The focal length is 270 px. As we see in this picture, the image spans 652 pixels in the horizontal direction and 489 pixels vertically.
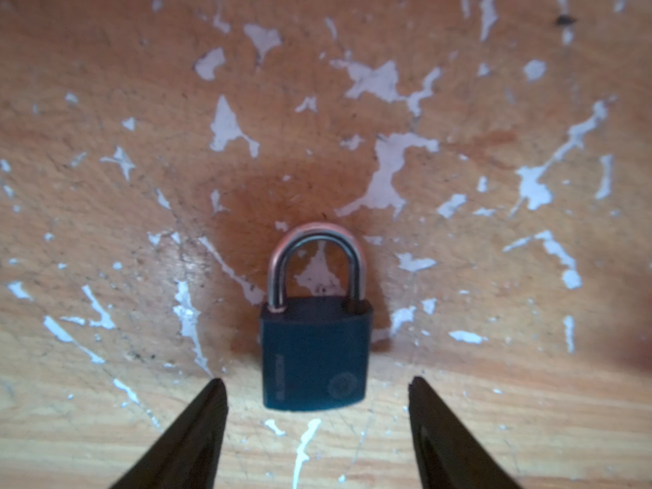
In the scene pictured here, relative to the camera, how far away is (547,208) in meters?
0.101

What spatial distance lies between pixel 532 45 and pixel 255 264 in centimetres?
10.6

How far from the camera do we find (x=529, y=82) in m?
0.086

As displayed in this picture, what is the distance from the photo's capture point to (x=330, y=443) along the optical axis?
0.124 meters

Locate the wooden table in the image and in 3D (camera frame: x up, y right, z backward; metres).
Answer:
(44, 423), at (-0.063, -0.106, -0.101)

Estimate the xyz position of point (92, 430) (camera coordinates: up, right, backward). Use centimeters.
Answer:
(-6.7, -9.1, -10.5)

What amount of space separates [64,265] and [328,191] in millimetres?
87

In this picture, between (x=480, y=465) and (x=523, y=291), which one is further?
(x=523, y=291)

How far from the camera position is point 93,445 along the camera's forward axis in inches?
4.24

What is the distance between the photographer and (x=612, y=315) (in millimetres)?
122

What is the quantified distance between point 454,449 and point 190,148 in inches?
3.97

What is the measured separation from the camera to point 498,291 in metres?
0.110

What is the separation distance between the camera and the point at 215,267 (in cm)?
9.1

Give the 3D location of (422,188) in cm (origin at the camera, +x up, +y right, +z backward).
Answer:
(1.7, 3.2, -9.2)

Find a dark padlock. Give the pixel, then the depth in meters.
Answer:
(313, 355), 0.090 meters

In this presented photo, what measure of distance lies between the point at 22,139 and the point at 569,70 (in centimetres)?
16.2

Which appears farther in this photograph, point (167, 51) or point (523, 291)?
point (523, 291)

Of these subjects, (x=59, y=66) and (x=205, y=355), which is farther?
(x=205, y=355)

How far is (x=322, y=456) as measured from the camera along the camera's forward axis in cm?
12.6
